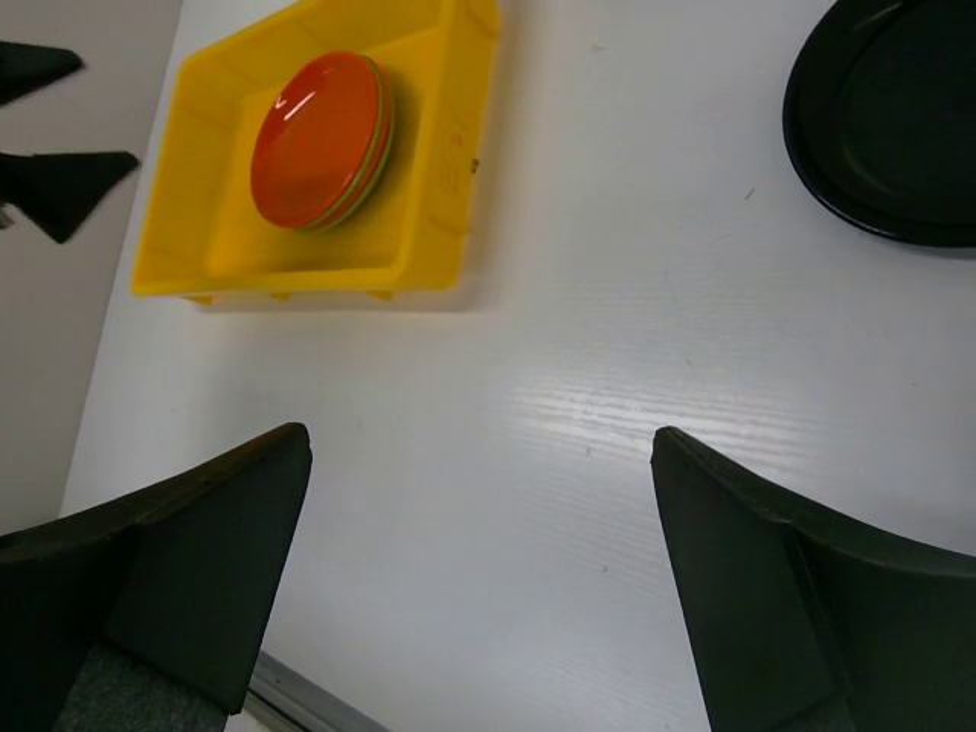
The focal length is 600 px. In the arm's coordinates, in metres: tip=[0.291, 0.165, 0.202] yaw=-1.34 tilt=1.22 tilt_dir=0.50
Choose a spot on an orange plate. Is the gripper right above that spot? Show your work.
Orange plate: pixel (317, 138)
Going straight down, the gripper lands at: (711, 481)
Error right in the image: about -0.293 m
Error up in the image: about 0.295 m
Image right, in the arm's axes = (cos(yaw), sin(yaw)) = (cos(-1.34), sin(-1.34)) = (0.229, -0.973)
Image up, in the arm's axes = (-sin(yaw), cos(yaw)) = (0.973, 0.229)
Move = error right * image right + error up * image up = -0.293 * (0.229, -0.973) + 0.295 * (0.973, 0.229) = (0.220, 0.353) m
Goal = tip + move = (0.291, 0.165) + (0.220, 0.353) = (0.511, 0.518) m
Length of the move = sqrt(0.220^2 + 0.353^2) = 0.416 m
Lined up (within 0.02 m)? 0.416 >= 0.02, so no
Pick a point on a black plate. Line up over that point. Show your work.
Black plate: pixel (892, 122)
Going straight down, the gripper lands at: (711, 481)
Error right in the image: about 0.099 m
Error up in the image: about 0.156 m
Image right, in the arm's axes = (cos(yaw), sin(yaw)) = (cos(-1.34), sin(-1.34)) = (0.229, -0.973)
Image up, in the arm's axes = (-sin(yaw), cos(yaw)) = (0.973, 0.229)
Move = error right * image right + error up * image up = 0.099 * (0.229, -0.973) + 0.156 * (0.973, 0.229) = (0.174, -0.061) m
Goal = tip + move = (0.291, 0.165) + (0.174, -0.061) = (0.465, 0.104) m
Length of the move = sqrt(0.174^2 + (-0.061)^2) = 0.184 m
Already lined up (within 0.02 m)? 0.184 >= 0.02, so no
